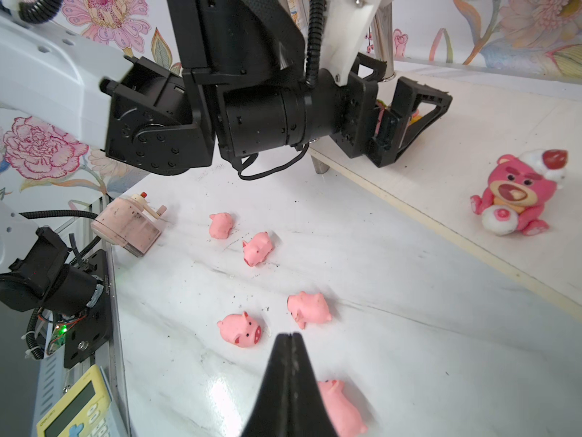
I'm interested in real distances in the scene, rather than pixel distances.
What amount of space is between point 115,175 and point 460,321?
0.763 metres

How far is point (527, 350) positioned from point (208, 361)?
0.310 m

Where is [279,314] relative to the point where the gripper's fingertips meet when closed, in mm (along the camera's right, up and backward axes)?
(-11, -60, -201)

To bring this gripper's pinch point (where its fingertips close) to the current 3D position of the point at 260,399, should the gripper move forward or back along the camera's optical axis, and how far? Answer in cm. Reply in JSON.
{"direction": "back", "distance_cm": 3.1}

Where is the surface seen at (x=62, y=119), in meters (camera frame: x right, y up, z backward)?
(-0.153, 0.062, -0.157)

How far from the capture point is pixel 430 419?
0.682 ft

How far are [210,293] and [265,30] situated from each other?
0.306 meters

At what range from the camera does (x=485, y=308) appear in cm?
23.6

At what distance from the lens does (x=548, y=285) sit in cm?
17.5

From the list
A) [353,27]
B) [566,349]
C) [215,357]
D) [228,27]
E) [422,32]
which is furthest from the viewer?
[422,32]

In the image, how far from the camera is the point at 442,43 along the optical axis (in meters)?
0.488

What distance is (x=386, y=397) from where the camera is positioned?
22.4 cm

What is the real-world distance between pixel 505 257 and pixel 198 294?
0.347 meters

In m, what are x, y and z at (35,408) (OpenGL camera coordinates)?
(-0.342, -0.238, -0.333)

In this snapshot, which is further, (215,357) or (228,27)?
(215,357)

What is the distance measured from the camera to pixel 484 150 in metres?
0.253

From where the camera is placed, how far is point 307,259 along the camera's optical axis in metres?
0.327

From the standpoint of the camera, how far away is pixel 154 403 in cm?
28.7

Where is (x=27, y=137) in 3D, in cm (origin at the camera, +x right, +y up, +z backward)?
(-56.1, 16.2, -50.1)

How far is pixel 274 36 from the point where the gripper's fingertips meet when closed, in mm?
159

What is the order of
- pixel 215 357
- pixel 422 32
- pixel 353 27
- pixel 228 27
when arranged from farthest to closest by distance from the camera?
pixel 422 32
pixel 215 357
pixel 353 27
pixel 228 27

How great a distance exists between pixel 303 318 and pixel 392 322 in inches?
3.56

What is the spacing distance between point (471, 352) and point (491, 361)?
0.046 feet

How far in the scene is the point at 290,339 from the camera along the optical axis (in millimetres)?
89

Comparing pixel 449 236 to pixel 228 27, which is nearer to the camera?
pixel 228 27

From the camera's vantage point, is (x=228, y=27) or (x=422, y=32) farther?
(x=422, y=32)

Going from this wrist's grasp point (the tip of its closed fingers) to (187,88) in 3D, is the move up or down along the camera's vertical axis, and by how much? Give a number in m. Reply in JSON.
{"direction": "up", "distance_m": 0.129}
